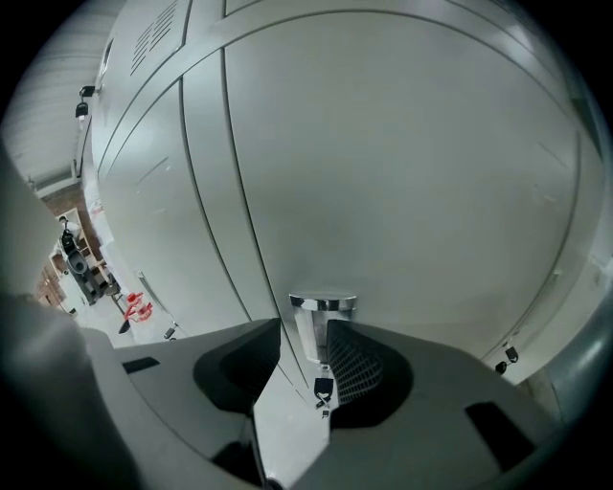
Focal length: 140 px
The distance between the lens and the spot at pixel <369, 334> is sixty-seven millimetres.
